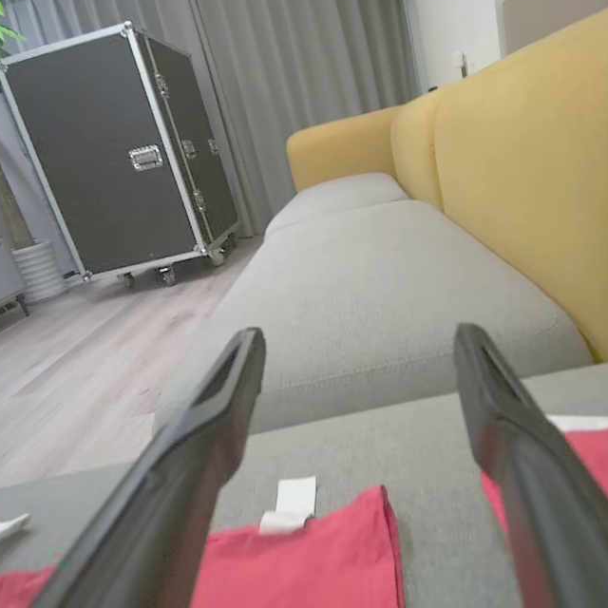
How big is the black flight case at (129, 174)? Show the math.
Real size ≈ 125.4 cm
Endpoints: (86, 34), (162, 279)
Size in pixels = sqrt((162 - 86)^2 + (279 - 34)^2) = 257 px
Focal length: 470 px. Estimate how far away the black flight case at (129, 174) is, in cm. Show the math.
Depth = focal length * real size / size in pixels = 470 * 125.4 / 257 = 229.3 cm
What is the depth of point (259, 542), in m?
0.265
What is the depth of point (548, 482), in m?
0.070
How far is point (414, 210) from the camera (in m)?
1.310
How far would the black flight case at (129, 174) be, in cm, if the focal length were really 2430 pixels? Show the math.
Depth = focal length * real size / size in pixels = 2430 * 125.4 / 257 = 1185.7 cm
